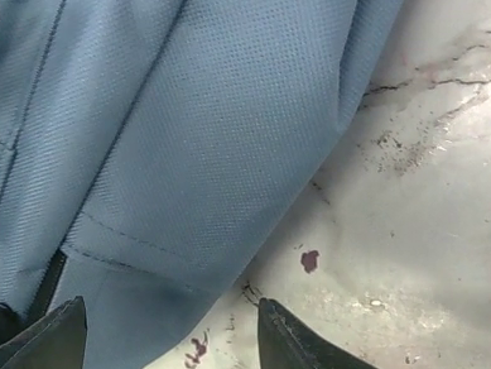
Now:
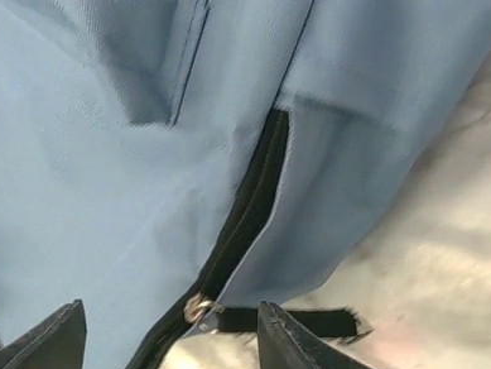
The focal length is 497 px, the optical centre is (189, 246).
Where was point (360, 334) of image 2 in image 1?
out of view
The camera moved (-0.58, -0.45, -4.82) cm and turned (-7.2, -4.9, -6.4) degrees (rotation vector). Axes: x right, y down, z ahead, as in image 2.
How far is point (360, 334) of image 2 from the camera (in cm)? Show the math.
Same point in image 1: out of view, so can't triangulate
Estimated depth ≈ 23.4 cm
